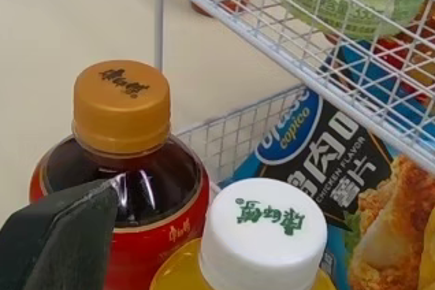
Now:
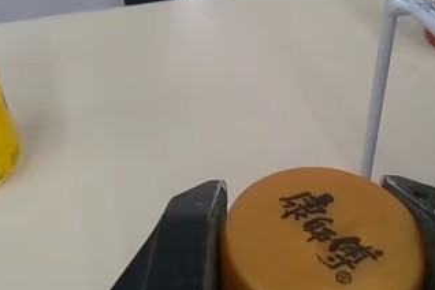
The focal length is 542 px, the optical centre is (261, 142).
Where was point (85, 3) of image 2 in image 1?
out of view
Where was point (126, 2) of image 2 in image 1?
out of view
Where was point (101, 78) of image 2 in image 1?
out of view
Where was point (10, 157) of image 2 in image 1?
out of view
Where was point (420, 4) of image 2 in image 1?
out of view
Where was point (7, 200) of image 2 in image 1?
out of view
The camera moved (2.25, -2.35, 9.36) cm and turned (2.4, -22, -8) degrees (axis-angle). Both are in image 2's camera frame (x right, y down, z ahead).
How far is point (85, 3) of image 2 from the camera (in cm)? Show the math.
Same point in image 1: out of view, so can't triangulate
Estimated depth ≈ 66.8 cm
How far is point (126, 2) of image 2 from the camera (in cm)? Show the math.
Same point in image 1: out of view, so can't triangulate
Estimated depth ≈ 66.2 cm
